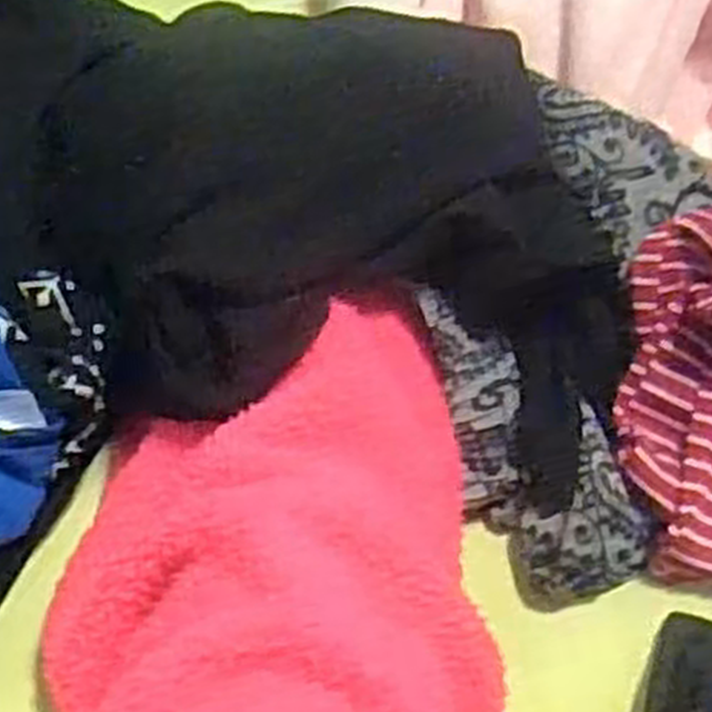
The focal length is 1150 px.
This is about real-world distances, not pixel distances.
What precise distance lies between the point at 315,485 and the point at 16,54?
0.34m

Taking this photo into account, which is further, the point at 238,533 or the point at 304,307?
the point at 304,307

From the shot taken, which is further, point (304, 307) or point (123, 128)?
point (123, 128)

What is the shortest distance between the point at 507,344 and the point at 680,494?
0.360ft

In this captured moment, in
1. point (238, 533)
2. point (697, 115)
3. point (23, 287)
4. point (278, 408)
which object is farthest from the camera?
point (697, 115)

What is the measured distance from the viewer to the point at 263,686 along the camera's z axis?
0.42 meters

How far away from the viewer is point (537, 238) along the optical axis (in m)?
0.56

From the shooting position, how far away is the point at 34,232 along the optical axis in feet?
1.87

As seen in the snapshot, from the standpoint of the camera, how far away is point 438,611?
0.47 m

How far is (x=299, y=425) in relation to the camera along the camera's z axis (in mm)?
492

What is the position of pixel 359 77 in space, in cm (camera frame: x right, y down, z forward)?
(0.2, -14.0, 58.0)

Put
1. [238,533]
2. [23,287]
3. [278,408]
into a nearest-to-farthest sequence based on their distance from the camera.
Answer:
[238,533] < [278,408] < [23,287]

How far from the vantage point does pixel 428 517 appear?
19.29 inches

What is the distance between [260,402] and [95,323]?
104mm

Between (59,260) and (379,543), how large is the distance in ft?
0.73

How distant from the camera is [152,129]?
59.2 centimetres

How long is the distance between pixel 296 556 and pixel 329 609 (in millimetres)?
23

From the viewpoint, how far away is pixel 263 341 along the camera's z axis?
0.51 m

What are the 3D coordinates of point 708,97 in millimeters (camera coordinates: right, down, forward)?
(187, -137, 612)

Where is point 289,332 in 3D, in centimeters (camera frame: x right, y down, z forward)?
(-3.0, -1.0, 51.2)

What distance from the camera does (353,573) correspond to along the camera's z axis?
0.44m

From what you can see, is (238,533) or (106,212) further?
(106,212)

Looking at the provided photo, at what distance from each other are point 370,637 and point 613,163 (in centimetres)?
27.7
